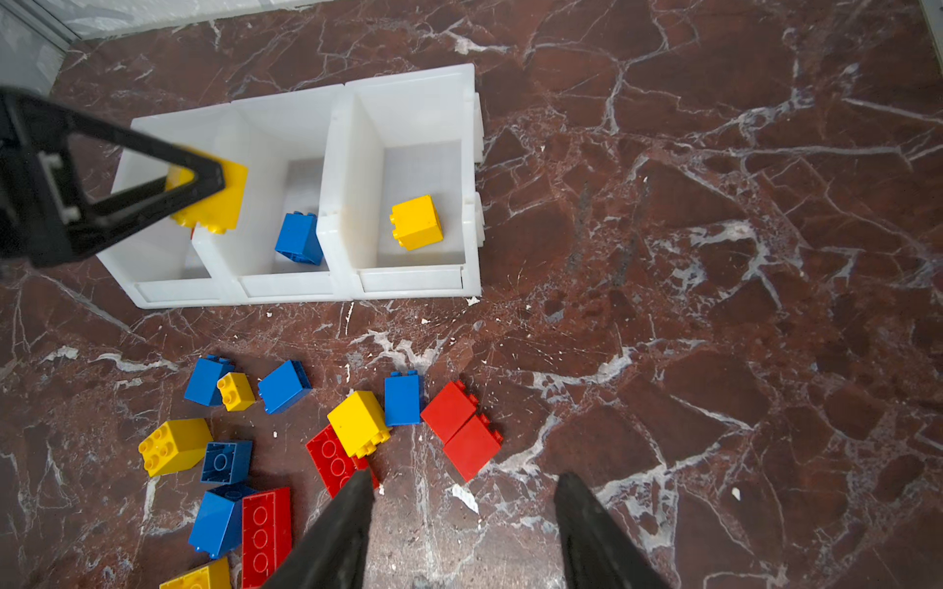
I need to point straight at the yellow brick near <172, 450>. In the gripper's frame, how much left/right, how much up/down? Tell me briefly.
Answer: The gripper should go 0.258 metres left and 0.158 metres down.
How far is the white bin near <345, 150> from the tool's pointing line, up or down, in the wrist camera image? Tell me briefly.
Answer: Around 0.064 metres up, I think.
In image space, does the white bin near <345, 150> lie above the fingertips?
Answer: Yes.
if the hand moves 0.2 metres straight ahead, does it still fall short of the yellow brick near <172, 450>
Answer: no
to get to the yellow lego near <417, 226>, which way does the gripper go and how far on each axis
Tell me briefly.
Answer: That's 0.043 metres left, 0.004 metres up and 0.239 metres forward.
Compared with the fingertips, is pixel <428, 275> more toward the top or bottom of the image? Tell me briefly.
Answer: Pixel <428, 275> is nearer the top of the image than the fingertips.
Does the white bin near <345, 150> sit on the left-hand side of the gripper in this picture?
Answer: yes
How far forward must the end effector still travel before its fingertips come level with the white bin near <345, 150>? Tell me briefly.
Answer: It's 0.246 metres.
